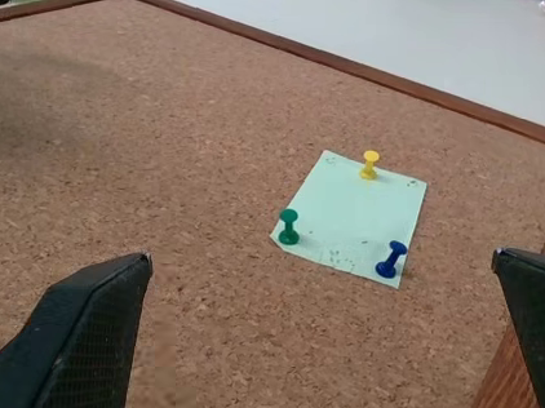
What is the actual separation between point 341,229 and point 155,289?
7.4cm

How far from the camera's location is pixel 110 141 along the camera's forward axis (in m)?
0.231

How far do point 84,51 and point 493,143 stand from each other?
0.245m

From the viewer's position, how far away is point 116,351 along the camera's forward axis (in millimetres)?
81

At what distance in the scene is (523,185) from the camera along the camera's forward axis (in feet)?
0.780

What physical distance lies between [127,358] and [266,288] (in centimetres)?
8.4

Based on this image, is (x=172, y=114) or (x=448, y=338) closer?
(x=448, y=338)

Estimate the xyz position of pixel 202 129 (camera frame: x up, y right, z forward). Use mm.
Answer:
(36, -34, 248)

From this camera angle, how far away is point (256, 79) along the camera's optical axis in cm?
30.3

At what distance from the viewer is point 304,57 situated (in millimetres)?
340

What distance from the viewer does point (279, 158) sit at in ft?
0.768

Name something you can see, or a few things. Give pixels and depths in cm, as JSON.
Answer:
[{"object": "pale mint-green note", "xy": [354, 218], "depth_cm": 20.1}]

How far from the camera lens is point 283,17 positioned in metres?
0.453

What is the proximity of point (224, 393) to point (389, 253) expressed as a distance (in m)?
0.083

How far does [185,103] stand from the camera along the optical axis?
0.880ft

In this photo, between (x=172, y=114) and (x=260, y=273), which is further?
(x=172, y=114)

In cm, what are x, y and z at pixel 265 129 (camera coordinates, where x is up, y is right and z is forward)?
(3.7, -0.4, 25.5)

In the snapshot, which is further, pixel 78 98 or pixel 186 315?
pixel 78 98
